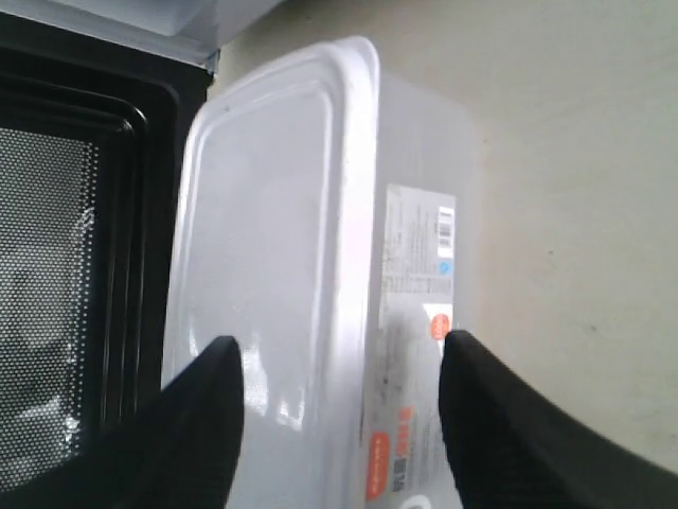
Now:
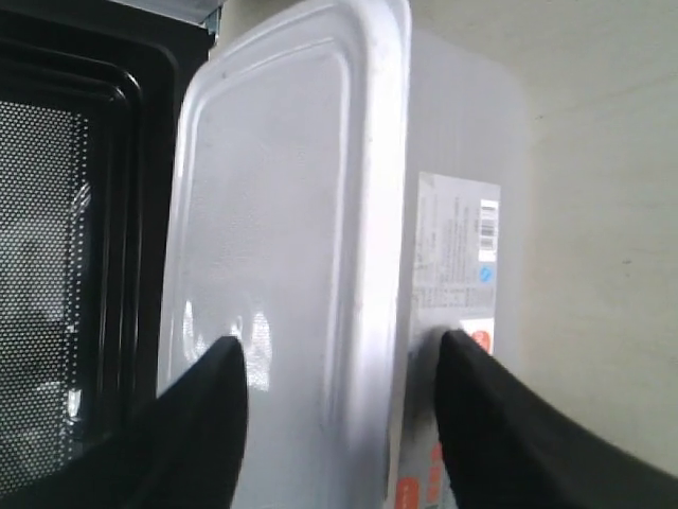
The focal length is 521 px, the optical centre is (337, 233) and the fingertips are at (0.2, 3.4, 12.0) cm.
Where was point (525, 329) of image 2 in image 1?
[479, 312]
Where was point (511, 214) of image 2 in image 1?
[465, 219]
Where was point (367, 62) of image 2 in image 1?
[345, 99]
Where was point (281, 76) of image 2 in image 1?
[274, 109]
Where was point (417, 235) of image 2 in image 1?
[386, 235]
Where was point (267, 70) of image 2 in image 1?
[264, 105]
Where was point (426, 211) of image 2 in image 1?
[393, 216]
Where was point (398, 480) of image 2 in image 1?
[372, 435]
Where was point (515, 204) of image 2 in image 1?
[469, 211]
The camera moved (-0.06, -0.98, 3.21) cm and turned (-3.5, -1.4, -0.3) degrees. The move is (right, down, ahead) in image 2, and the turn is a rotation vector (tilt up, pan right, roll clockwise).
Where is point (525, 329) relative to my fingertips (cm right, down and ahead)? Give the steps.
In image 1: (479, 312)
Lens distortion: small
Without the rotation = (479, 312) rotated by (3.5, 1.4, 0.3) degrees = (491, 281)
Parallax in y = 281 - 329 = -48 px
Pixels from centre = 281 - 233 = 48 px
Depth = (focal length * move down - pixels from centre * move ahead) / parallax = (521 * (-0.98) - 48 * 3.21) / (-48) = (-510.58 - 154.08) / (-48) = -664.66 / (-48) = 13.8 cm
Right of the camera = (x - centre x) * depth / focal length = (525 - 337) * 13.8 / 521 = 5.0 cm
Down from the camera = (y - centre y) * depth / focal length = (329 - 233) * 13.8 / 521 = 2.5 cm
Offset = (right, down, depth) - fingertips = (5.0, 2.5, 13.8) - (0.2, 3.4, 12.0) = (4.8, -0.9, 1.8) cm
Between the fingers? no
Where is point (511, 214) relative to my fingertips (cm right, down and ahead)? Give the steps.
In image 1: (465, 219)
Lens distortion: small
Without the rotation = (465, 219) rotated by (3.5, 1.4, 0.3) degrees = (479, 188)
Parallax in x = 479 - 511 = -32 px
Pixels from centre = 479 - 337 = 142 px
Depth = (focal length * move right - pixels from centre * move ahead) / parallax = (521 * (-0.06) - 142 * 3.21) / (-32) = (-31.26 - 455.82) / (-32) = -487.08 / (-32) = 15.2 cm
Right of the camera = (x - centre x) * depth / focal length = (511 - 337) * 15.2 / 521 = 5.1 cm
Down from the camera = (y - centre y) * depth / focal length = (214 - 233) * 15.2 / 521 = -0.6 cm
Offset = (right, down, depth) - fingertips = (5.1, -0.6, 15.2) - (0.2, 3.4, 12.0) = (4.9, -4.0, 3.2) cm
Between the fingers? no
